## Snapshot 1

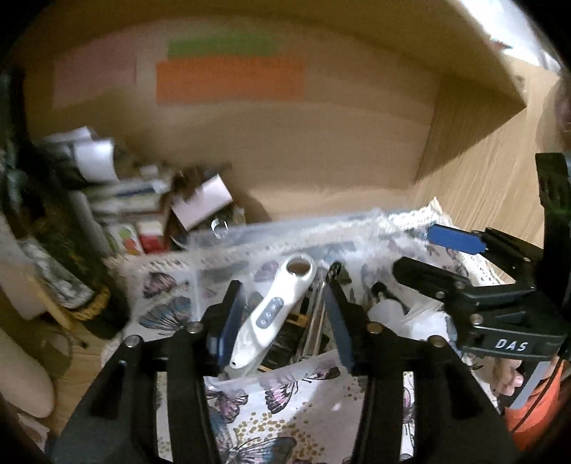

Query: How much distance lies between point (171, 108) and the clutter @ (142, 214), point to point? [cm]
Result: My estimate is 14.9 cm.
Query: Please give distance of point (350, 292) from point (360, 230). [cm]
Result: It's about 13.8 cm.
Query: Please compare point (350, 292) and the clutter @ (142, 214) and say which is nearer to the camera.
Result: That's the clutter @ (142, 214).
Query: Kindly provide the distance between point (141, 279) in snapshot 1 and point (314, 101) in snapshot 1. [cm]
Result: I get 34.5 cm.
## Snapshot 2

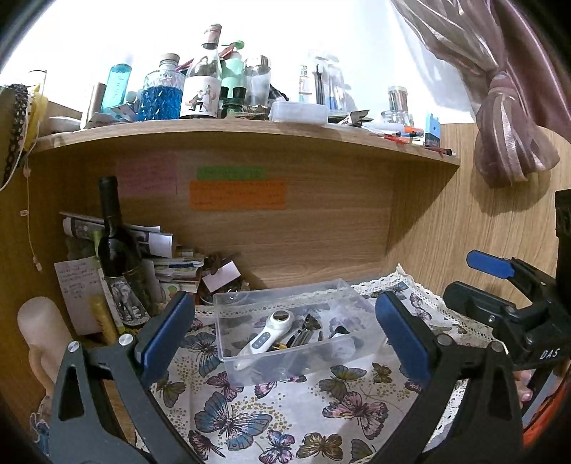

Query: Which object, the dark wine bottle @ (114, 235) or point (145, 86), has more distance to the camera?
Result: The dark wine bottle @ (114, 235) is more distant.
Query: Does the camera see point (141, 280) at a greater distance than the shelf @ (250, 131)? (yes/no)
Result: Yes.
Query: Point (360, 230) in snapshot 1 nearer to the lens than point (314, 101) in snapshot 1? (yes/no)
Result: No.
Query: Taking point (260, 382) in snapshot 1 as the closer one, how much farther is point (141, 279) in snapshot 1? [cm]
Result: Around 8.9 cm, I think.
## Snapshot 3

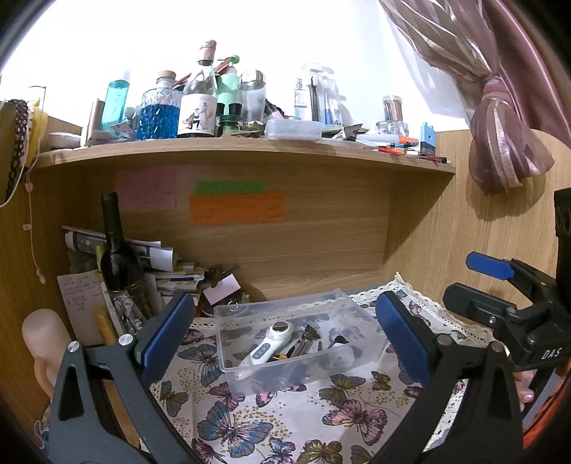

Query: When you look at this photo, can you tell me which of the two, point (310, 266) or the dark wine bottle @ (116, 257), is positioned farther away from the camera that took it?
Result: It would be point (310, 266).
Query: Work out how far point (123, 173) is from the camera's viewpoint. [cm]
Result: It's 36.2 cm away.
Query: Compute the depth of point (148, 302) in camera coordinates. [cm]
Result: 28.6 cm, roughly.
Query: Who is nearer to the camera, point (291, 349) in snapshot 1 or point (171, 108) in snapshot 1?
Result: The nearer one is point (291, 349) in snapshot 1.
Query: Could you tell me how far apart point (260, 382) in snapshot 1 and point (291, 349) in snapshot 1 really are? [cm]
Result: Somewhere around 6.5 cm.
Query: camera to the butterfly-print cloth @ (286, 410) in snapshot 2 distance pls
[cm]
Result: Maybe 21.6 cm.
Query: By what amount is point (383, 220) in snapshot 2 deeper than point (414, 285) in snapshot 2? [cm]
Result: By about 10.6 cm.
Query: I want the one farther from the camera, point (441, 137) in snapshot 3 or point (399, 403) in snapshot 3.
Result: Point (441, 137) in snapshot 3 is more distant.
